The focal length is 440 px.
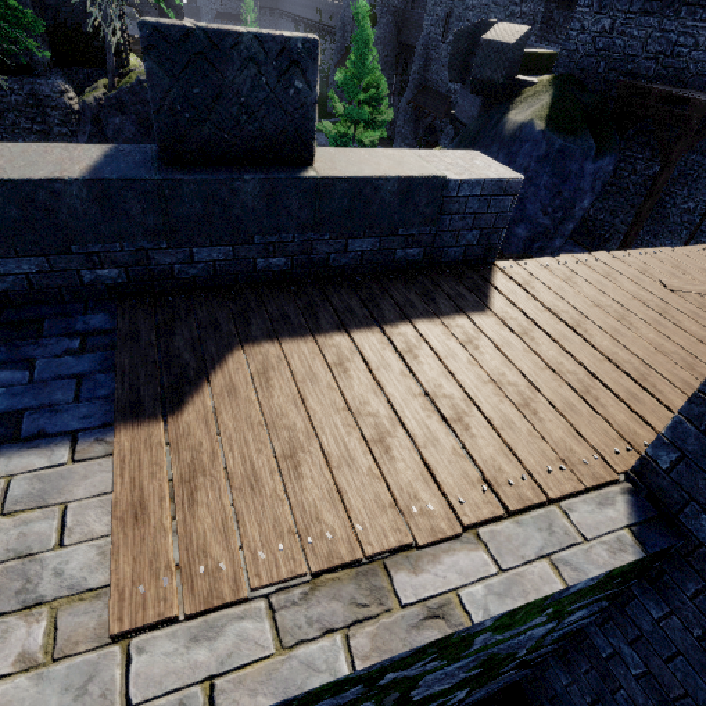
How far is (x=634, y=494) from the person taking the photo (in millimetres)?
2923

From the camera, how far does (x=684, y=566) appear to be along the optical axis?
2698 millimetres

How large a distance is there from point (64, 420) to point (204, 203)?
2.09 m

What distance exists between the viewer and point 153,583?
2130mm

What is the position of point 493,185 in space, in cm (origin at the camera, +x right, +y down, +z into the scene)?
(149, -176, 483)

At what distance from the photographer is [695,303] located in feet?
17.1

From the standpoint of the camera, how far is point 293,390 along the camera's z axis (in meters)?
3.33

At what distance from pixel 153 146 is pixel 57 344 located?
81.6 inches

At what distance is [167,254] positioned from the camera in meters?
4.05

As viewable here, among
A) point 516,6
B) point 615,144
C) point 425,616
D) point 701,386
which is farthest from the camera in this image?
point 516,6

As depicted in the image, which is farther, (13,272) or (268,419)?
(13,272)

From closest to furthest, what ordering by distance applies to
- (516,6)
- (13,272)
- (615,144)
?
(13,272), (615,144), (516,6)

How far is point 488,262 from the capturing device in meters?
5.46

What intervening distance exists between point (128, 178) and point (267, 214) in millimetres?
1136

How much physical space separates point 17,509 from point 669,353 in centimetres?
533

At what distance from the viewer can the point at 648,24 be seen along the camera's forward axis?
14824 mm

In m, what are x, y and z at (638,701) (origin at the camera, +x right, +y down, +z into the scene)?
(2.10, 2.56, 3.11)

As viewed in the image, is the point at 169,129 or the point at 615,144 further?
the point at 615,144

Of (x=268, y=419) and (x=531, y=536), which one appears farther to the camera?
(x=268, y=419)

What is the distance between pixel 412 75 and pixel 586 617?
44.3 m

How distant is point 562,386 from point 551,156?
45.2 feet

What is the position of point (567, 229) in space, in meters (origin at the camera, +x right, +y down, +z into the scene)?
(7.29, -4.13, 15.35)

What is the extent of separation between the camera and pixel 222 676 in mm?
1897
